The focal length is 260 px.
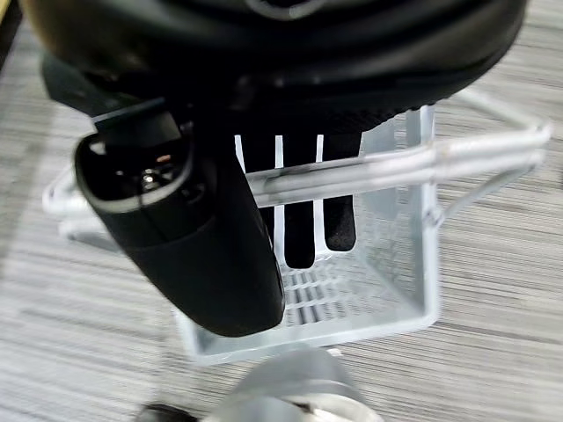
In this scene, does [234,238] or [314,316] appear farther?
[314,316]

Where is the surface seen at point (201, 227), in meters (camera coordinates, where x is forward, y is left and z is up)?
(0.060, 0.018, -0.002)

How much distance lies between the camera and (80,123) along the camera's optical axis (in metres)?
0.784

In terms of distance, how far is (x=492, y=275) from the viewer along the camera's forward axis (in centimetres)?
61.7

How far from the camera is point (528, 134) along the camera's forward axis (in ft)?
0.444

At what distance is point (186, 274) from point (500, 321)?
771mm

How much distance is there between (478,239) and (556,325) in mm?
244

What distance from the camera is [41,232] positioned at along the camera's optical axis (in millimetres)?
716

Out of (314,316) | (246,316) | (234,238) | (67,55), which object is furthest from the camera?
(314,316)

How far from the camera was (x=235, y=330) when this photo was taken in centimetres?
9.4

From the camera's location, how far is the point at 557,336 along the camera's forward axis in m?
0.579

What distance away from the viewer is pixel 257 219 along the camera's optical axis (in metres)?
0.077

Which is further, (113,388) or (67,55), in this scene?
(113,388)

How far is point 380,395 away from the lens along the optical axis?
57.7 cm

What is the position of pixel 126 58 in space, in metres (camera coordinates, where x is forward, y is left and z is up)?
(0.046, 0.027, 0.028)

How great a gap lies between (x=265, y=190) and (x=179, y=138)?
0.163 ft

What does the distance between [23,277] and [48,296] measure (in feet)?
0.311

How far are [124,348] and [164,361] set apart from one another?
106mm

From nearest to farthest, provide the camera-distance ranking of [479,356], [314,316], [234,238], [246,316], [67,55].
[67,55]
[234,238]
[246,316]
[314,316]
[479,356]

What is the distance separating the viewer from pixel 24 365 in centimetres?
64.5

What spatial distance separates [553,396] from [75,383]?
108.0 cm

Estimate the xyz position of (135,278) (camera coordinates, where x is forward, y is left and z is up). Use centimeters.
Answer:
(67.3, 36.3, -14.8)
